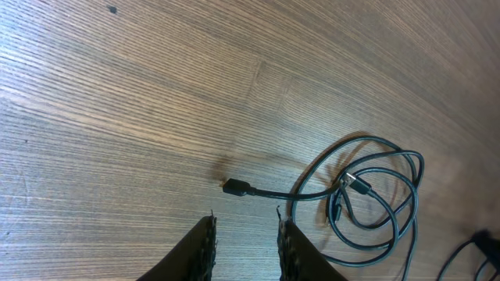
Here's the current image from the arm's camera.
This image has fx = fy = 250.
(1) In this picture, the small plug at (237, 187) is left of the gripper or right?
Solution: Left.
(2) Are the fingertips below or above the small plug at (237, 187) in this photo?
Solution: Below.
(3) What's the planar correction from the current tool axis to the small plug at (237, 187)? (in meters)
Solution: 0.012 m left, 0.070 m down.
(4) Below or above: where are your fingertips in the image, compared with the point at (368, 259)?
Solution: Above.
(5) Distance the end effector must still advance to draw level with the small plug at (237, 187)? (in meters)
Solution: Around 0.122 m.
